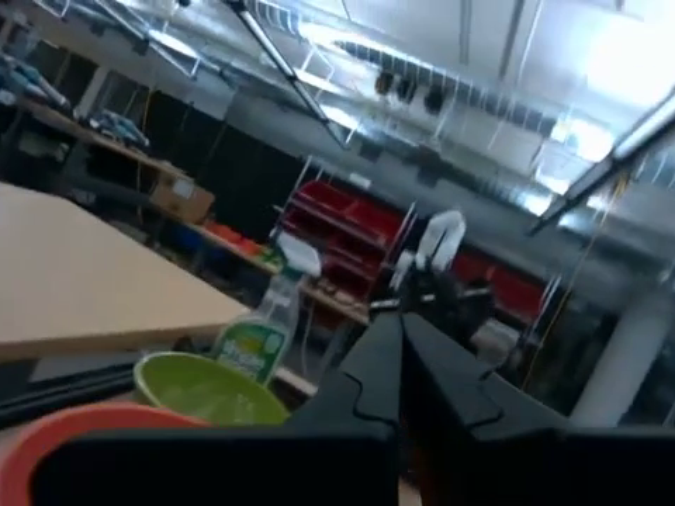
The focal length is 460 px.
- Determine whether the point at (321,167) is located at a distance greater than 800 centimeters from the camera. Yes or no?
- no
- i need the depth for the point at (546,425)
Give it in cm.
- Somewhere near 5 centimeters.
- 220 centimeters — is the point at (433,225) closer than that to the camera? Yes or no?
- no
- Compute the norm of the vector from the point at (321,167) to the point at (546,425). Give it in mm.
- Roughly 5200 millimeters in a straight line.
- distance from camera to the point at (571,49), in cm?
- Its depth is about 306 centimeters.
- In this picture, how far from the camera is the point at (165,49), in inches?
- Roughly 207 inches.
